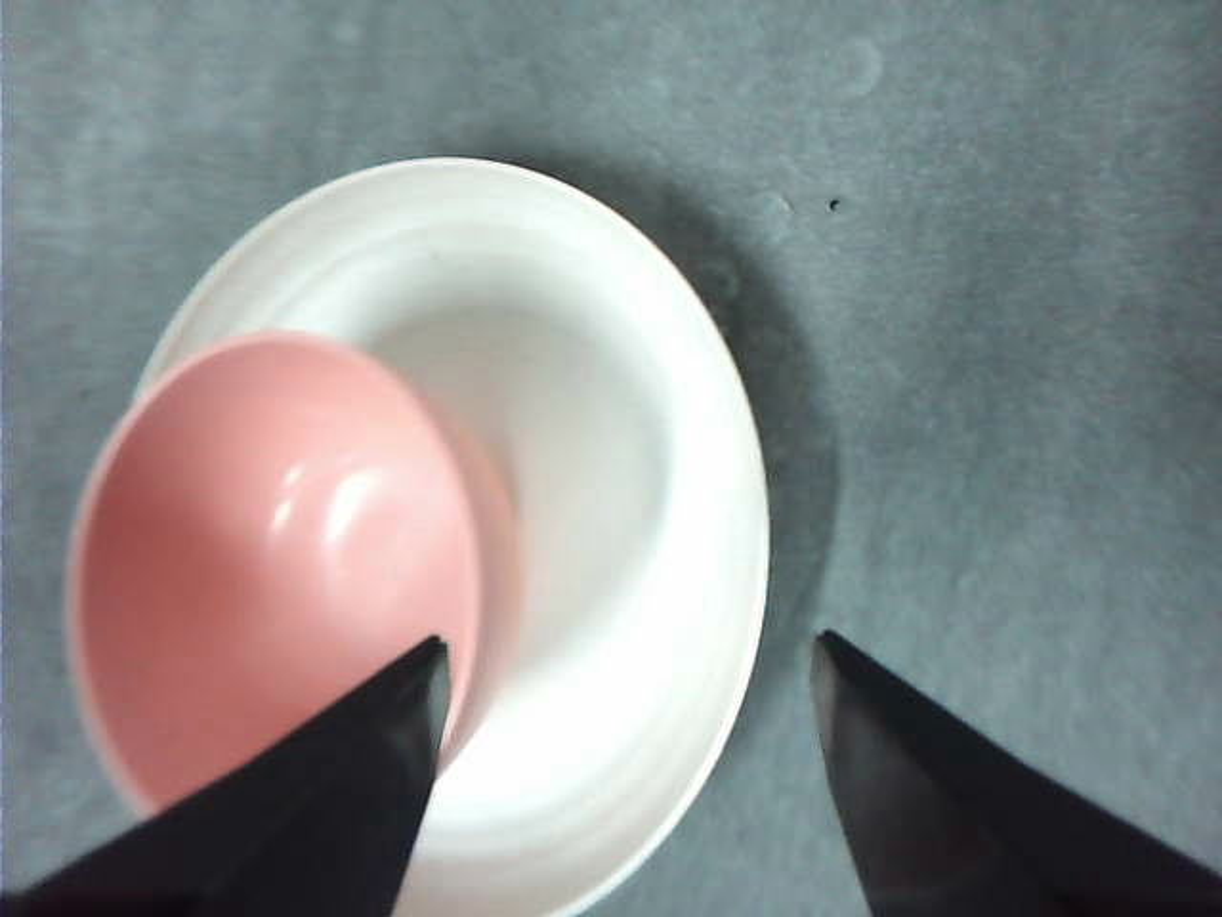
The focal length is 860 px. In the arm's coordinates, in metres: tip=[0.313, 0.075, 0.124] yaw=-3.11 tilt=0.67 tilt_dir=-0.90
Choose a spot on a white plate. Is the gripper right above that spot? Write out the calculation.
White plate: pixel (524, 306)
Going straight down, the gripper lands at: (769, 638)
Error right in the picture ≈ -0.075 m
Error up in the picture ≈ 0.089 m
Picture right, in the arm's axes = (cos(yaw), sin(yaw)) = (cos(-3.11), sin(-3.11)) = (-1.000, -0.032)
Picture up, in the arm's axes = (-sin(yaw), cos(yaw)) = (0.032, -1.000)
Move = error right * picture right + error up * picture up = -0.075 * (-1.000, -0.032) + 0.089 * (0.032, -1.000) = (0.078, -0.087) m
New position = tip + move = (0.313, 0.075) + (0.078, -0.087) = (0.391, -0.012) m
Length of the move = sqrt(0.078^2 + (-0.087)^2) = 0.117 m
Lined up (within 0.02 m)? 0.117 >= 0.02, so no
